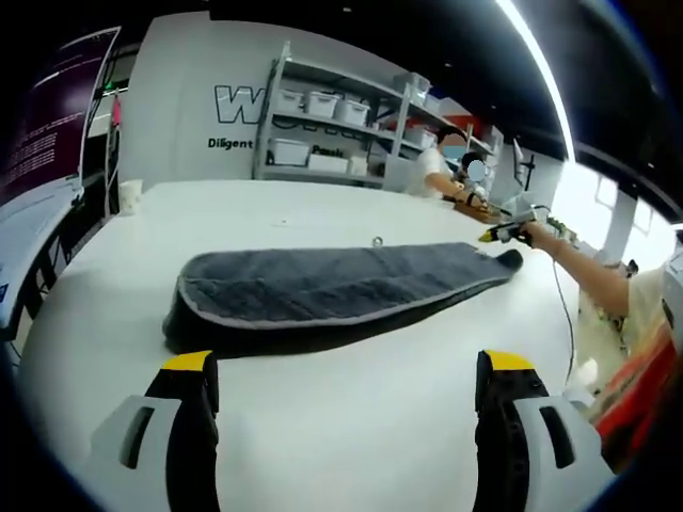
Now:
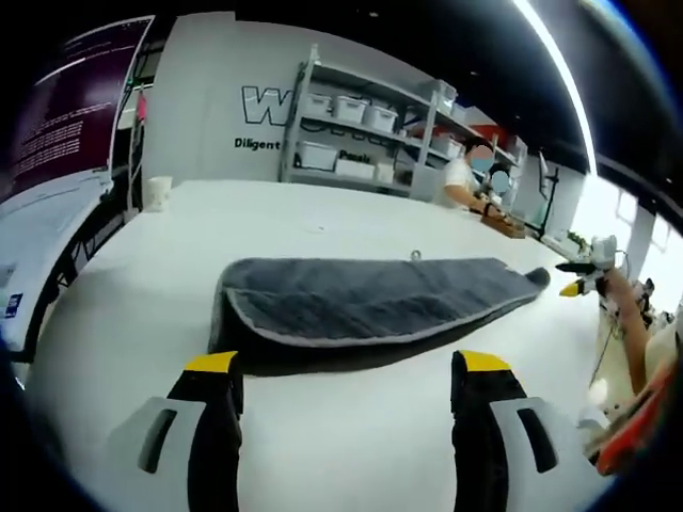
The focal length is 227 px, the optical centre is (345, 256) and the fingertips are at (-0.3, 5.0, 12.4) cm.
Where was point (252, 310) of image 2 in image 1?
[199, 296]
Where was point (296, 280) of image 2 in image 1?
[250, 270]
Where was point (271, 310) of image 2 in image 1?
[217, 296]
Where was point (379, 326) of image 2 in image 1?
[325, 310]
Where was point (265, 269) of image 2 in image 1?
[222, 262]
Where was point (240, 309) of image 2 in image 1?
[187, 295]
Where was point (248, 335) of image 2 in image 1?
[193, 319]
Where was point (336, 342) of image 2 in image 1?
[276, 324]
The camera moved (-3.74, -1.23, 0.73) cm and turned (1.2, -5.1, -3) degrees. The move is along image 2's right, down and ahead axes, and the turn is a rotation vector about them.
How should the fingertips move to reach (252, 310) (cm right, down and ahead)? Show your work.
Same point in image 1: (199, 296)
Lens distortion: too large to triangulate
Depth ~ 17.5 cm
Right of the camera ~ -7.8 cm
Down from the camera ~ 4.6 cm
From the fingertips = (right, down, depth) - fingertips = (-7.8, 4.6, 17.5) - (-0.3, 5.0, 12.4) = (-7.5, -0.4, 5.1) cm
Is that point where the fingertips would close? no
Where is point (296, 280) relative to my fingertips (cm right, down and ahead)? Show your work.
Same point in image 1: (250, 270)
Lens distortion: too large to triangulate
Depth ~ 29.6 cm
Right of the camera ~ -6.6 cm
Down from the camera ~ 3.2 cm
From the fingertips = (right, down, depth) - fingertips = (-6.6, 3.2, 29.6) - (-0.3, 5.0, 12.4) = (-6.3, -1.8, 17.2) cm
Is that point where the fingertips would close? no
